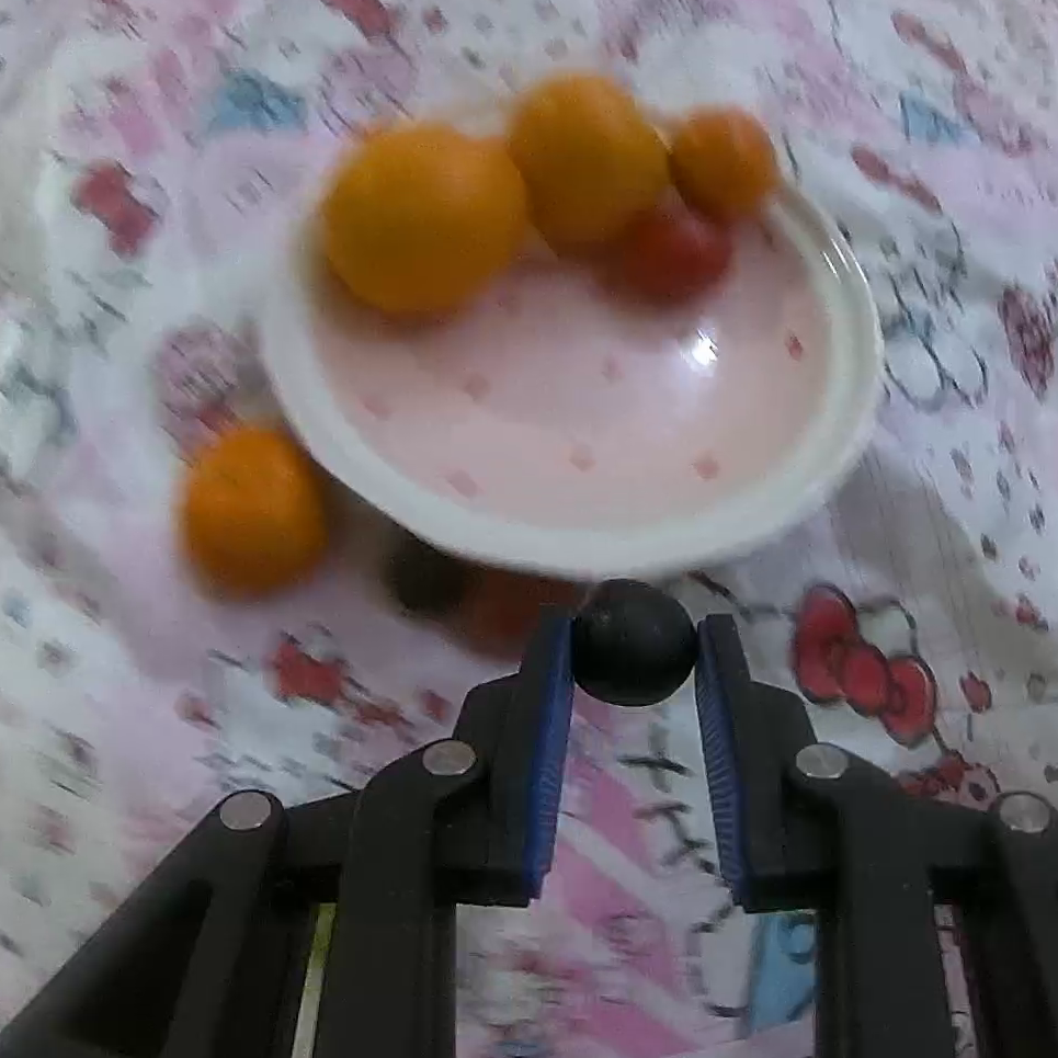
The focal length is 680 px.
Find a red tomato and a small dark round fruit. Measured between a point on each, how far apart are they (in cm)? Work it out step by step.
Red tomato: pixel (666, 251), depth ≈ 21.7 cm
Small dark round fruit: pixel (633, 644), depth ≈ 11.0 cm
Offset in the image plane ≈ 10.1 cm
Depth offset = 21.7 - 11.0 = 10.7 cm
Distance = sqrt(offset in the image plane^2 + depth offset^2) = sqrt(10.1^2 + 10.7^2) = 14.7 cm
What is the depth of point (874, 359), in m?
0.209
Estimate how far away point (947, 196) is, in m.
0.270
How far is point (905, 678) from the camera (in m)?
0.191
